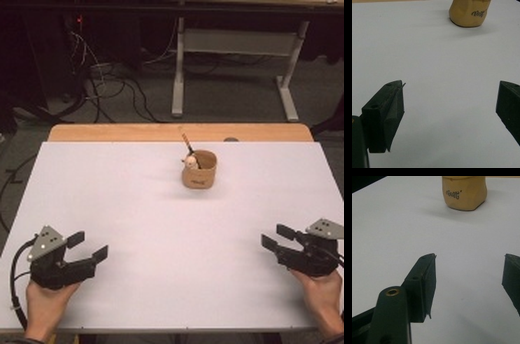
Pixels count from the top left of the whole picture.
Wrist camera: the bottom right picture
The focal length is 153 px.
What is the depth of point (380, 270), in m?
0.217
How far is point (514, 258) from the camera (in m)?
0.092
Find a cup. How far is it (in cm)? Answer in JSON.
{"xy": [464, 193], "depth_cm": 25.9}
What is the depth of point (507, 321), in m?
0.136
